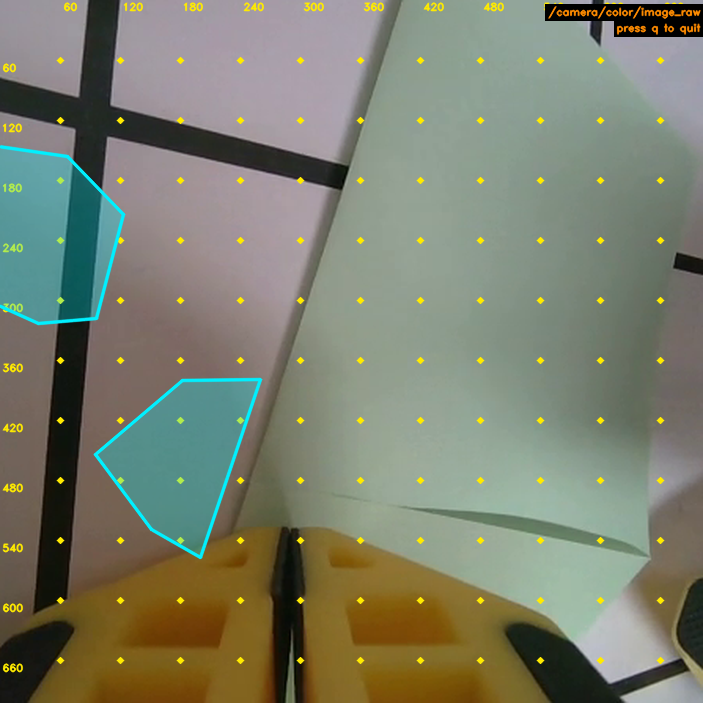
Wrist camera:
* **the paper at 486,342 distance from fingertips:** 52 millimeters
